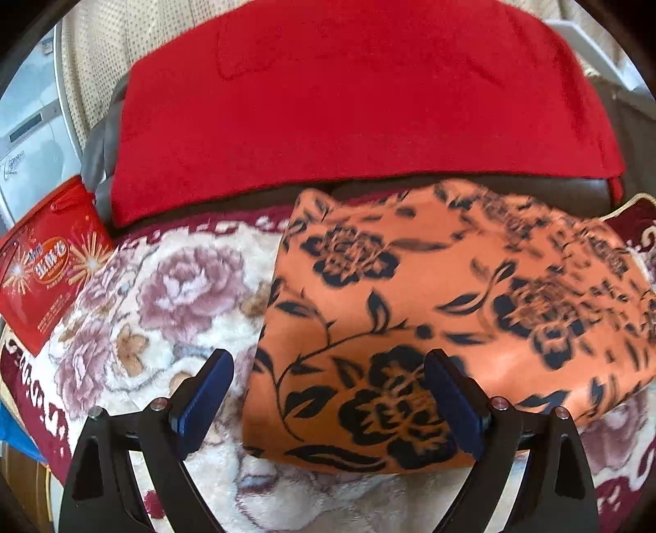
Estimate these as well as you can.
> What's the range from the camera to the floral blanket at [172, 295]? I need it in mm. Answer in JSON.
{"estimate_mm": 239}
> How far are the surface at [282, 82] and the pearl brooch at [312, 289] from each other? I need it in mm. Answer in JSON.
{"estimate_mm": null}
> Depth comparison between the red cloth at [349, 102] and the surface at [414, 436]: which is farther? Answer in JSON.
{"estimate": "red cloth at [349, 102]"}
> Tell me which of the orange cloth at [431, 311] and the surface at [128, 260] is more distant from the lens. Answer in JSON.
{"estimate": "surface at [128, 260]"}
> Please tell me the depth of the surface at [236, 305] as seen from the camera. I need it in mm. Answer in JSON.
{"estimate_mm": 233}
